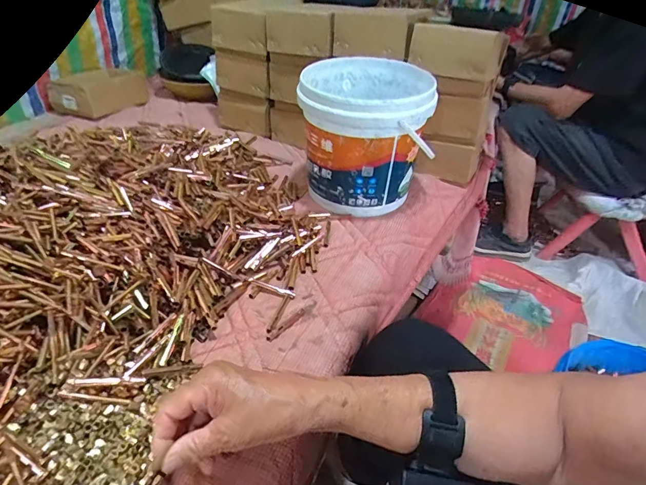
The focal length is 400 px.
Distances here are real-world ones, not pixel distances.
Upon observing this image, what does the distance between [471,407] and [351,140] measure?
0.375 meters

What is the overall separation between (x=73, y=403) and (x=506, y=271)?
1291mm

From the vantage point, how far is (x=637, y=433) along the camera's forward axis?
28.5cm

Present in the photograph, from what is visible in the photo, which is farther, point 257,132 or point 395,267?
point 257,132

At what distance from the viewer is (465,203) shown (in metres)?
0.791

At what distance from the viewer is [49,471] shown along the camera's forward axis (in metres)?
0.324

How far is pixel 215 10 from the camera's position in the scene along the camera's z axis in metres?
0.753

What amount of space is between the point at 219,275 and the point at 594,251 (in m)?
1.450

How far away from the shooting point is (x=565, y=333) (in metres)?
1.148

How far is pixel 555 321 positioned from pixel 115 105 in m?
1.306

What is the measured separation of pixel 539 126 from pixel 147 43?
1.130 m

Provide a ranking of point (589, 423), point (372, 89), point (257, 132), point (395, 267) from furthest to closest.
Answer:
point (257, 132)
point (372, 89)
point (395, 267)
point (589, 423)

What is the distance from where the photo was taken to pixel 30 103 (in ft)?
3.008

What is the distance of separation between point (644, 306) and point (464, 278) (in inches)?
24.07

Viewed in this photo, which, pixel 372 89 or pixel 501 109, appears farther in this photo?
pixel 501 109

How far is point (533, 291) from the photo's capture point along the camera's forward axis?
4.136 ft

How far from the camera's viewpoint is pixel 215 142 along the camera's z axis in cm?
79.9

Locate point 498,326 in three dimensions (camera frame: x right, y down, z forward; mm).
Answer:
(500, 238, 1144)

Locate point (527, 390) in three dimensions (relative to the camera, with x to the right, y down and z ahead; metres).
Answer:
(0.182, 0.131, 0.357)

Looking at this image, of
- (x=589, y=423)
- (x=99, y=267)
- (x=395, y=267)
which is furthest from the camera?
(x=395, y=267)

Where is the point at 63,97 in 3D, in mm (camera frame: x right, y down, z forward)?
(-587, -328, 913)

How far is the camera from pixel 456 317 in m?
1.145

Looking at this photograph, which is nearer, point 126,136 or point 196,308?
point 196,308
